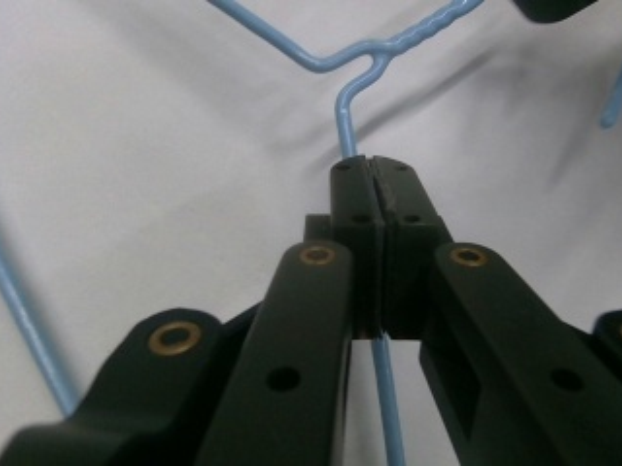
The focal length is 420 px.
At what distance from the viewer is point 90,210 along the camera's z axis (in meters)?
0.121

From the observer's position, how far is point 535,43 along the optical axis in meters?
0.164

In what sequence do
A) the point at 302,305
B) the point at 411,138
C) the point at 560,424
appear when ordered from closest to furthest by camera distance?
the point at 560,424
the point at 302,305
the point at 411,138

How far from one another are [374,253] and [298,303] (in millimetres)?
23

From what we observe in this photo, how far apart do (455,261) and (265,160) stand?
0.259 feet

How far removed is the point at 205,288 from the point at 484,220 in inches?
3.63

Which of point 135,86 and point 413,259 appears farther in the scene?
point 135,86

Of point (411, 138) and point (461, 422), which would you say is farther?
point (411, 138)

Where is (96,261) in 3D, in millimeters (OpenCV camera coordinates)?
(-58, 8, 118)

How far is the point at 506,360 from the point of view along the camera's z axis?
4.9 centimetres

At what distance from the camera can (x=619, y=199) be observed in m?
0.149

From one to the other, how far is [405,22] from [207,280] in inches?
4.71

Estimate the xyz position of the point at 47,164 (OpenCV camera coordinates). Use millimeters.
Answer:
(-74, -19, 124)

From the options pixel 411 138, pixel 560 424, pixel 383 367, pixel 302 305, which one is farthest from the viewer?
pixel 411 138

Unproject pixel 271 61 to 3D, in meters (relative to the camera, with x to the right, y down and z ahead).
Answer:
(-0.013, -0.058, 0.143)

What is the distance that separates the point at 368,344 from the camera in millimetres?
121

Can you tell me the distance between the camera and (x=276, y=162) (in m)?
0.133

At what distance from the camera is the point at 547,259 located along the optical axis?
138 millimetres

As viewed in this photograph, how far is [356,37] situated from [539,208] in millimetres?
90

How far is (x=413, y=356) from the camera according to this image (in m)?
0.122

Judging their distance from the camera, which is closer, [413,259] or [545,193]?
[413,259]

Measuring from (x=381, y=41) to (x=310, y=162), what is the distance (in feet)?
0.182

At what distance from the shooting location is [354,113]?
0.142 m
